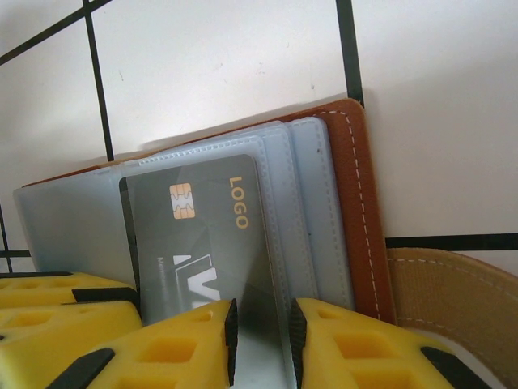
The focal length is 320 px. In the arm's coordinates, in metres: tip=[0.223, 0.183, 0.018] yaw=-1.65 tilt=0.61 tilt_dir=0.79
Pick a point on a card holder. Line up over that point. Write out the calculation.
Card holder: at (356, 203)
Spot straight below the gripper: (265, 316)
Gap right in the image: about 0.024 m
Gap up in the image: about 0.033 m
Image right, in the arm's axes = (cos(yaw), sin(yaw)) = (cos(-1.65), sin(-1.65)) = (-0.079, -0.997)
Image up, in the arm's axes = (-sin(yaw), cos(yaw)) = (0.997, -0.079)
Move = gap right * image right + gap up * image up = 0.024 * (-0.079, -0.997) + 0.033 * (0.997, -0.079) = (0.031, -0.027) m
Target = tip + move = (0.223, 0.183) + (0.031, -0.027) = (0.254, 0.156) m
Distance to move = sqrt(0.031^2 + (-0.027)^2) = 0.041 m
Lined up already (within 0.02 m)? 0.041 >= 0.02, so no
